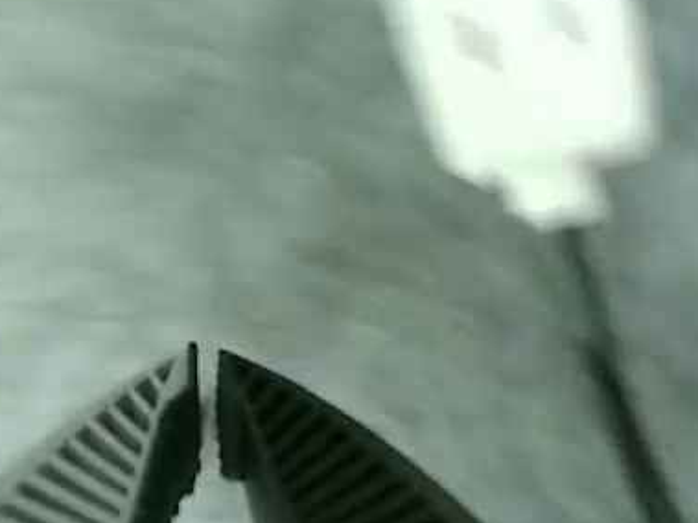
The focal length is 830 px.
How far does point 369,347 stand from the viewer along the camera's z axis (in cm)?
14.6

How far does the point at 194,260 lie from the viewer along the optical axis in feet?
0.481

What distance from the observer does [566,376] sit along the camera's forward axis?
14.4 centimetres

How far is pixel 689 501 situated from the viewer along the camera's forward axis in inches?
5.69

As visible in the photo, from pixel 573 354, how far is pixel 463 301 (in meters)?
0.020

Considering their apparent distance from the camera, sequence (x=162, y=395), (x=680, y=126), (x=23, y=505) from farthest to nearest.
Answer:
(x=680, y=126) > (x=162, y=395) > (x=23, y=505)

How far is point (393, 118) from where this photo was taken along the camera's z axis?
14.0cm

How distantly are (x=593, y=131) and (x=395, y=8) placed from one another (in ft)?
0.133

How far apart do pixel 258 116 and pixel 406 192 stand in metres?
0.028

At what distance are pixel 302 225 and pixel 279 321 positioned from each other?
18 mm

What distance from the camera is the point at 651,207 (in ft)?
0.454

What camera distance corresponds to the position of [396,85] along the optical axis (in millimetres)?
139

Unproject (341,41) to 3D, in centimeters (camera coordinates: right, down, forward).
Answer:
(-0.1, -3.7, 13.8)

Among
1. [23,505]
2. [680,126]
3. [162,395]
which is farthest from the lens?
[680,126]

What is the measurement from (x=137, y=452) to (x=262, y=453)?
0.59 inches

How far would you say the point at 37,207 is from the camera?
0.484ft

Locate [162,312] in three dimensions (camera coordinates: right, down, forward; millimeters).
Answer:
(-34, 9, 149)

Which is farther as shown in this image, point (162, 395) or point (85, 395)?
point (85, 395)

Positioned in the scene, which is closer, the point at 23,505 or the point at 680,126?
the point at 23,505

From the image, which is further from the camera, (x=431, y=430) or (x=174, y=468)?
(x=431, y=430)

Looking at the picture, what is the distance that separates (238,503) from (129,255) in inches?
1.94

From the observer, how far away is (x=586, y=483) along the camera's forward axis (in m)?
0.146

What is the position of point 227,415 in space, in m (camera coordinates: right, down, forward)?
(-0.017, 0.021, 0.114)
